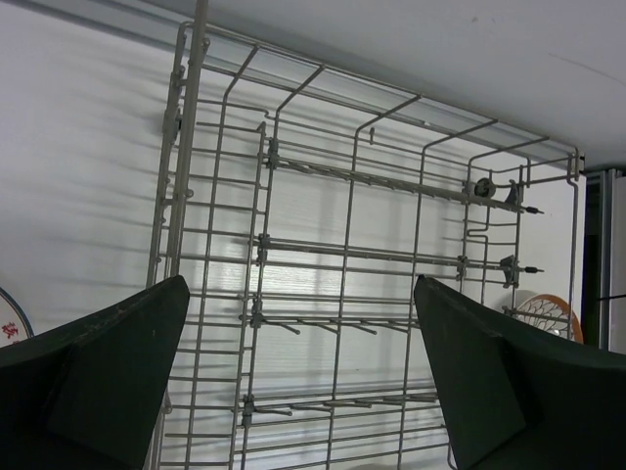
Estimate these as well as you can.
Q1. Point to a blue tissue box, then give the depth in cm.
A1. blue tissue box not visible

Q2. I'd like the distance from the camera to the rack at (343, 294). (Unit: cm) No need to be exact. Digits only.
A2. 51

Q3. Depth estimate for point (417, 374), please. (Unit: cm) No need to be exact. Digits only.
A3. 56

